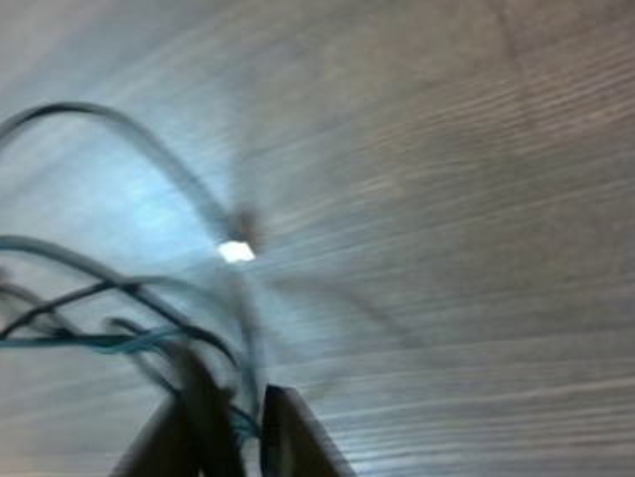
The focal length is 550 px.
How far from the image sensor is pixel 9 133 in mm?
449

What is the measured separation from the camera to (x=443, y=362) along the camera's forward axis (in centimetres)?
32.4

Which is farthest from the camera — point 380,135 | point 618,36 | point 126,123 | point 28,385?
point 28,385

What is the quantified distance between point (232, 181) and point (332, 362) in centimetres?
13.2

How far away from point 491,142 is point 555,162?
3.2 centimetres

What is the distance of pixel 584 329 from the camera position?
0.294 metres

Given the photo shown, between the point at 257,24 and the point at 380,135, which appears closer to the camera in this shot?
the point at 380,135

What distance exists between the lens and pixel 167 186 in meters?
0.385

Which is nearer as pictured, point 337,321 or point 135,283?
point 337,321

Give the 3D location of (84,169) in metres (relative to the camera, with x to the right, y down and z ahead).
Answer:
(-0.185, -0.055, 0.416)

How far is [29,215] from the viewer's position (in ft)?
1.470

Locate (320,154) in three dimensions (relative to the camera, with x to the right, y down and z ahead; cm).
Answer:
(0.1, -5.1, 33.7)

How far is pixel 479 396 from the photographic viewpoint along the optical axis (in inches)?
12.55

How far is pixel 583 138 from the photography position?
0.932ft

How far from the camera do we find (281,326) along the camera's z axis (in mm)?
362

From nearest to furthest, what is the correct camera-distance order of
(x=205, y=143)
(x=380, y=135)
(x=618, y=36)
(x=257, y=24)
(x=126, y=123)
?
(x=618, y=36), (x=380, y=135), (x=257, y=24), (x=205, y=143), (x=126, y=123)

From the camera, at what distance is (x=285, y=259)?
13.99 inches

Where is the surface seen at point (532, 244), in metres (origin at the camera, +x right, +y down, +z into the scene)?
(0.107, 0.002, 0.299)

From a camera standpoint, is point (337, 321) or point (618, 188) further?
point (337, 321)

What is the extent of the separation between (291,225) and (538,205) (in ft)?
0.454

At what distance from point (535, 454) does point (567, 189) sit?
13.8 cm

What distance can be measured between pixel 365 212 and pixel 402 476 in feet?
0.516

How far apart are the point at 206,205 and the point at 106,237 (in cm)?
10.0
